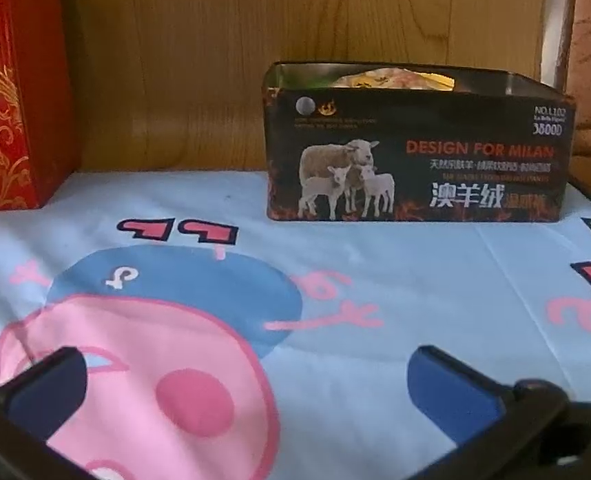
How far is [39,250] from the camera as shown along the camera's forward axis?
266 mm

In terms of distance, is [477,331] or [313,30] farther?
[313,30]

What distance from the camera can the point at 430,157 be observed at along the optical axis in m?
0.29

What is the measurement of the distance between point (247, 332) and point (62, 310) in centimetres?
8.8

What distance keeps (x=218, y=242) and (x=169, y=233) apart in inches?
1.26

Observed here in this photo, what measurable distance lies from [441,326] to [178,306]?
11.7 cm

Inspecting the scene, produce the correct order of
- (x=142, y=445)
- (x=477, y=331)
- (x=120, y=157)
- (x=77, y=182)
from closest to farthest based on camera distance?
(x=142, y=445)
(x=477, y=331)
(x=77, y=182)
(x=120, y=157)

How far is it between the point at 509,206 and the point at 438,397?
8.47 inches

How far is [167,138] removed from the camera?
1.364ft

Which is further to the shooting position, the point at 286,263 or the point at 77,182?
the point at 77,182

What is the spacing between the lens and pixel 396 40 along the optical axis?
1.275ft

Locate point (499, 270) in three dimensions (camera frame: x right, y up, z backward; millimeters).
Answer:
(106, -16, -253)

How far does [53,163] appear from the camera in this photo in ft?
1.16

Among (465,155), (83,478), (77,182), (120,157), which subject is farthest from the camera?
(120,157)

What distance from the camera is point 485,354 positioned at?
0.20 meters

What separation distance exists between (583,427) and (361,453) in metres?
0.09

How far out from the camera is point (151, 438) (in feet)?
0.52

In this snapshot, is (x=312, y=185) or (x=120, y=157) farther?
(x=120, y=157)

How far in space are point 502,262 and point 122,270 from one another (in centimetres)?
20.0

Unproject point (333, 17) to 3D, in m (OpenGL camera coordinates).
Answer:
(0.032, 0.174, -0.377)

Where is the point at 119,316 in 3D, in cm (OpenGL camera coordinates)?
(-7.8, -3.4, -21.6)

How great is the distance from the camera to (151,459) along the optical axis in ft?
0.49

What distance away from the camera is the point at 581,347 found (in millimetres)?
195
